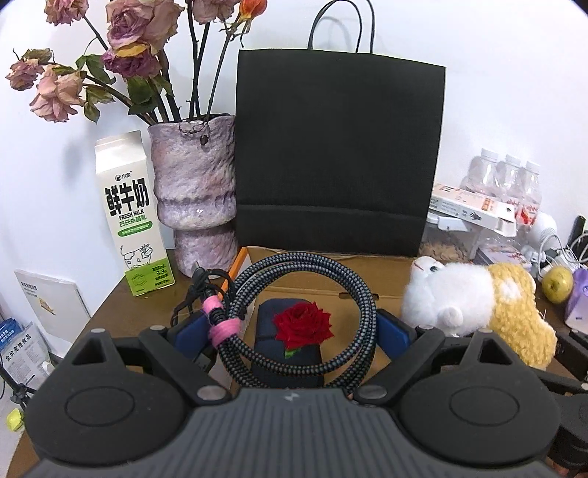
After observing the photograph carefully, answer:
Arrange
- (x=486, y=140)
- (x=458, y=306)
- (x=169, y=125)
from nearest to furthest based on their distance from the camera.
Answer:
(x=458, y=306), (x=169, y=125), (x=486, y=140)

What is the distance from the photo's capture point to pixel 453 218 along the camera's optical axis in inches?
13.08

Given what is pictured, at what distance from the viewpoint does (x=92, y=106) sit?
0.761 feet

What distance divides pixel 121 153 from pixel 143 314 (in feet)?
0.720

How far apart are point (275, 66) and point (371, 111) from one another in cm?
12.3

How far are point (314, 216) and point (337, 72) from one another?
7.09 inches

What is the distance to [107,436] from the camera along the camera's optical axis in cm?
3.6

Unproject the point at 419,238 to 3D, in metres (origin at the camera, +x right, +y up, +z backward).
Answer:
(0.172, 0.010, -0.344)

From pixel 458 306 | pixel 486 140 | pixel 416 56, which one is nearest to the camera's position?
pixel 458 306

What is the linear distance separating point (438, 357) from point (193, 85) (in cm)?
32.7

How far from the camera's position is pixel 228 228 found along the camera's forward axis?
39.9 cm

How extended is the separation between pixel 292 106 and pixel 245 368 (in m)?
0.275

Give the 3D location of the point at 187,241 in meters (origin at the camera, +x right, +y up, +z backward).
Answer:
(-0.152, 0.006, -0.379)

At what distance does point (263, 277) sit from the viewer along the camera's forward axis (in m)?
0.154

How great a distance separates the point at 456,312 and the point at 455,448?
0.404 ft

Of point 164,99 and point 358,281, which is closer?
point 358,281

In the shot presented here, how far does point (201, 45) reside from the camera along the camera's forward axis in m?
0.224

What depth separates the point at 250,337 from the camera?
0.311 m

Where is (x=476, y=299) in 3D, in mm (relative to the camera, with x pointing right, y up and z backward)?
(118, -35, -145)

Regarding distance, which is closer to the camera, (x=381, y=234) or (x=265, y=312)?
(x=265, y=312)

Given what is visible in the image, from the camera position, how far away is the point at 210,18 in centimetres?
18.8

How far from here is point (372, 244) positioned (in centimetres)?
35.6

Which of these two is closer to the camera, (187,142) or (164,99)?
(187,142)
